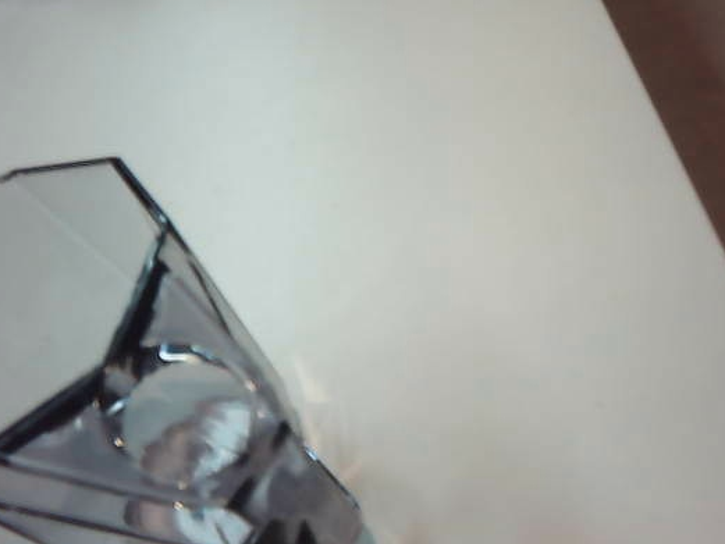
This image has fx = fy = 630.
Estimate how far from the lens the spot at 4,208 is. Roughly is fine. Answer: 6 in
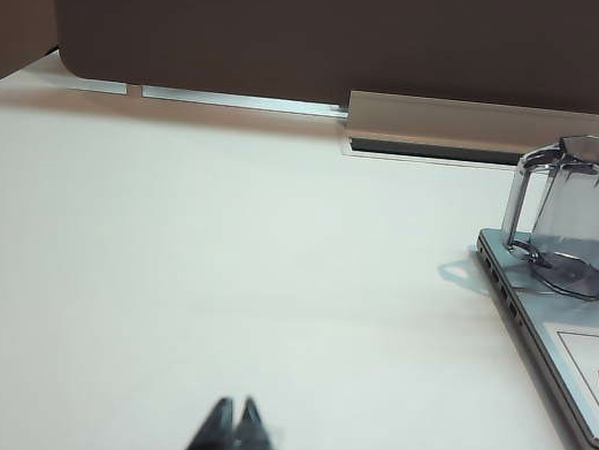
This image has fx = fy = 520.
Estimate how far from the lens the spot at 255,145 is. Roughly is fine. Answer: 25 in
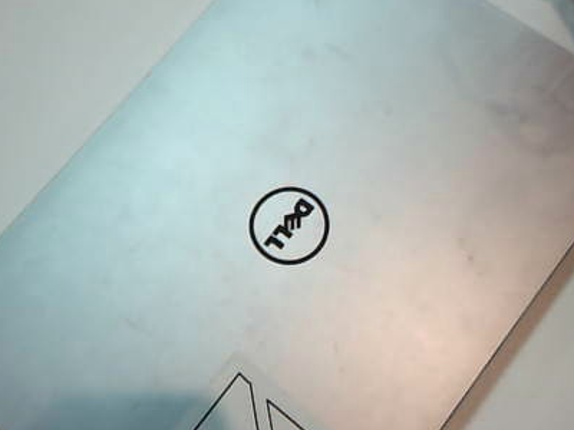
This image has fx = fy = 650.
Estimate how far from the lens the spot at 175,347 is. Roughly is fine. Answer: 12 in
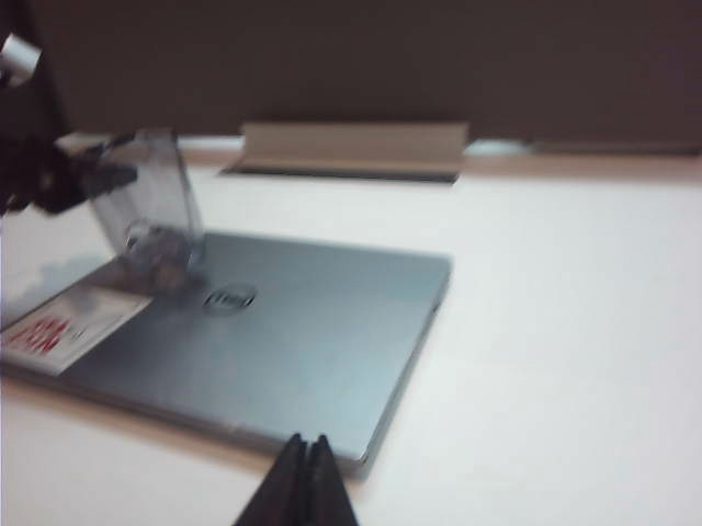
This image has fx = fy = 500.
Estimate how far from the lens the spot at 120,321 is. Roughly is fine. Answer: 16 in
